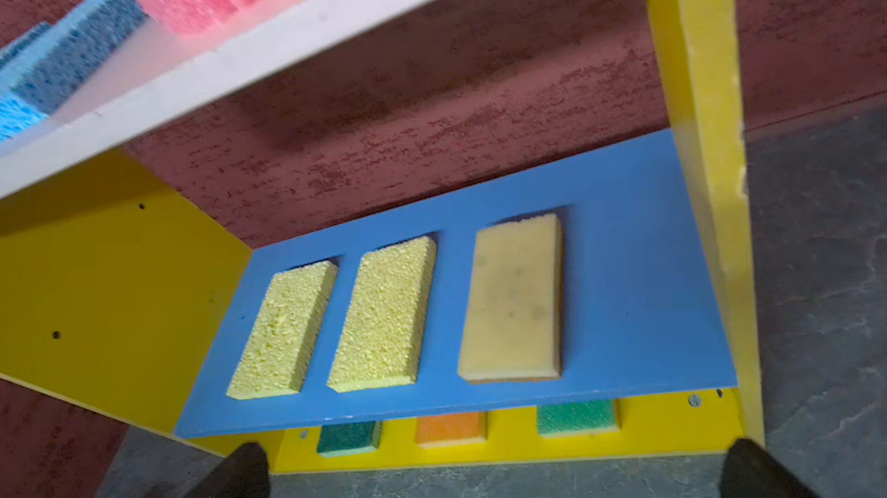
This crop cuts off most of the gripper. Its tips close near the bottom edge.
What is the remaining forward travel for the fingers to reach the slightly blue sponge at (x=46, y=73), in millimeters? 121
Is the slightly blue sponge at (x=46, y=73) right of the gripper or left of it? left
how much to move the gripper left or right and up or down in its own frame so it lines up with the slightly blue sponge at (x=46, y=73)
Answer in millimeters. 166 left, 49 up
